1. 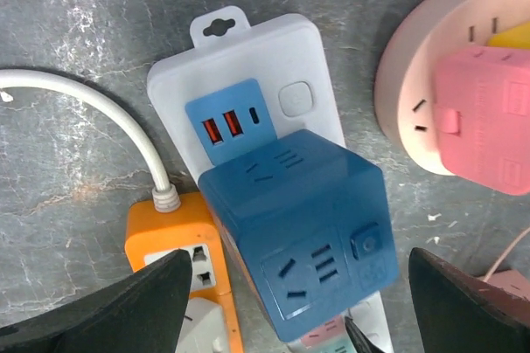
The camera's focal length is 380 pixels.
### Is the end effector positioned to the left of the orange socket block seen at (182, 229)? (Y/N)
N

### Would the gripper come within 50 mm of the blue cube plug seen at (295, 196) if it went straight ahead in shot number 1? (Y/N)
Y

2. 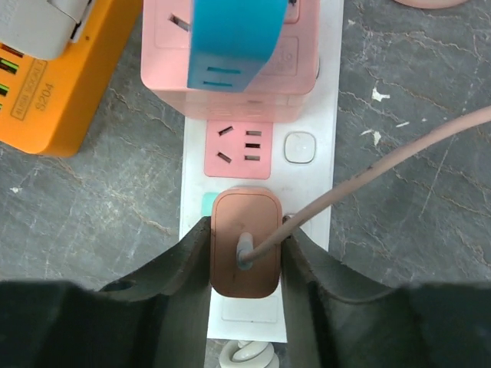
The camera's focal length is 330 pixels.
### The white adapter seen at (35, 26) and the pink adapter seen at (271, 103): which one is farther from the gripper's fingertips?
the white adapter

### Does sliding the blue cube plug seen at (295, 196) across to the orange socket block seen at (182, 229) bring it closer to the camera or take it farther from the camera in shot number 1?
farther

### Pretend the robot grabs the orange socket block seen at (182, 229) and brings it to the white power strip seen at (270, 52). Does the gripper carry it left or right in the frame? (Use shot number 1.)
right

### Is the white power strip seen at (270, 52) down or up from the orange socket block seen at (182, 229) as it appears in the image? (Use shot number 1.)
up

